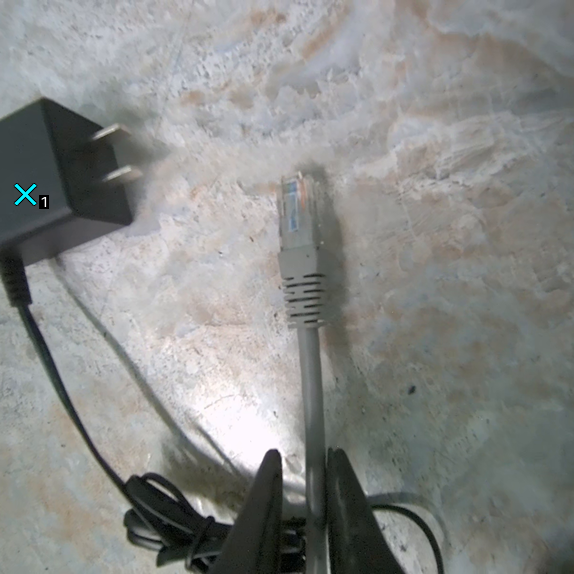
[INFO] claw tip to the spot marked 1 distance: 110mm
